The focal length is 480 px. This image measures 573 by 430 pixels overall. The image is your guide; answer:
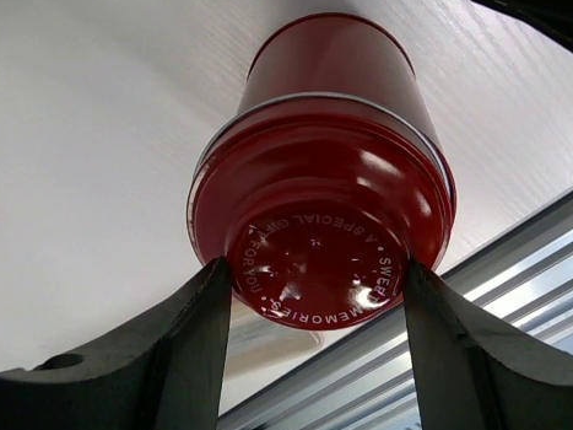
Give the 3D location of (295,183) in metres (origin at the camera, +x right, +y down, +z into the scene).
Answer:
(0.003, -0.009, 0.130)

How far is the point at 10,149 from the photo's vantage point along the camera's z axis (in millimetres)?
276

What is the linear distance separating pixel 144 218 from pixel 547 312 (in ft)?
0.912

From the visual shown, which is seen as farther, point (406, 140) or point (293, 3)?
point (293, 3)

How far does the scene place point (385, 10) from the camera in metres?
0.213

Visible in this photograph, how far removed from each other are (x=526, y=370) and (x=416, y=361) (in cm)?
6.6

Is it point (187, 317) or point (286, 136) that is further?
point (286, 136)

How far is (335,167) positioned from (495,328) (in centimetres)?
5.9

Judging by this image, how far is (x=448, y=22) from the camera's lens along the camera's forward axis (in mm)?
214

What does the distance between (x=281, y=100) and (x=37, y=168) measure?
203 mm

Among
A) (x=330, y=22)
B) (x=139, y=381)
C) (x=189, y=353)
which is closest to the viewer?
(x=139, y=381)

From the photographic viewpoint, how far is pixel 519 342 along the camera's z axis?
81 millimetres

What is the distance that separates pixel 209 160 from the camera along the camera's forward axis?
0.139 m

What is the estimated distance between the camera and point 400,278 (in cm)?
13.8

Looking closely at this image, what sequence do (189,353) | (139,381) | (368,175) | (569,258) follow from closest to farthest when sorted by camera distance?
(139,381) → (189,353) → (368,175) → (569,258)

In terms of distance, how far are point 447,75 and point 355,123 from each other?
0.416ft

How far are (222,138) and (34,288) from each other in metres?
0.266

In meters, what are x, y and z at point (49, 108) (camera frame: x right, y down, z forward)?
(-0.123, -0.055, 0.259)

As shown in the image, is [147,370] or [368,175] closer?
[147,370]

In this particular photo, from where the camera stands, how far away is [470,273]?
1.018 ft

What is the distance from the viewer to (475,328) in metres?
0.088

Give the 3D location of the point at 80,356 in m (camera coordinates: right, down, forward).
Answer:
(-0.032, 0.022, 0.078)

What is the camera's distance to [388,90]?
152mm
